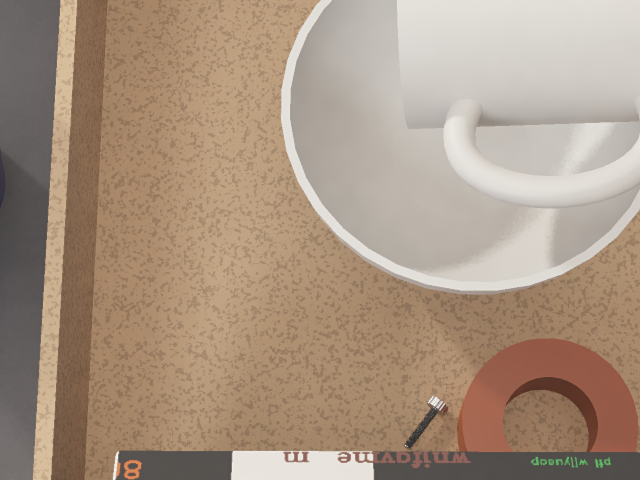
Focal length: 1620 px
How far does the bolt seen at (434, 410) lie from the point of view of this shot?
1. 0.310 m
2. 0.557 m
2
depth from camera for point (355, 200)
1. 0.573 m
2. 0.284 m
1
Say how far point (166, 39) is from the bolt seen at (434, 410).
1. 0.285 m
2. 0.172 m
2
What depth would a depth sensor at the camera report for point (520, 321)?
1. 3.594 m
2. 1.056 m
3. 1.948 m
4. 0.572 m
4
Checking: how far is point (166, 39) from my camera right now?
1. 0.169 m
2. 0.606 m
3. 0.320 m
2
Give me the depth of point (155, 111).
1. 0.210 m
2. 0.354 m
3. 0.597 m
3
